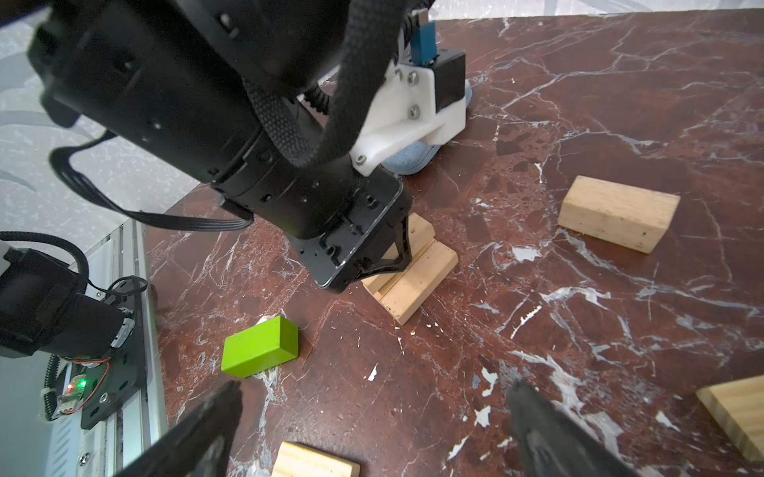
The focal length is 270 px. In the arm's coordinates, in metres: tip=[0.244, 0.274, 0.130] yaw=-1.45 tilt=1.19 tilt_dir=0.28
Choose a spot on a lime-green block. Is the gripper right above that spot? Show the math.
Lime-green block: pixel (261, 346)
Going straight down, the gripper lands at: (432, 433)
Error right in the picture ≈ -0.136 m
Error up in the picture ≈ 0.062 m
Picture right, in the arm's axes = (cos(yaw), sin(yaw)) = (cos(-1.45), sin(-1.45)) = (0.121, -0.993)
Picture up, in the arm's axes = (-sin(yaw), cos(yaw)) = (0.993, 0.121)
Move = error right × picture right + error up × picture up = -0.136 × (0.121, -0.993) + 0.062 × (0.993, 0.121) = (0.045, 0.143) m
Goal = tip + move = (0.244, 0.274) + (0.045, 0.143) = (0.289, 0.417) m
Distance to move = √(0.045² + 0.143²) = 0.150 m
Lined up (within 0.02 m)? 0.150 ≥ 0.02, so no
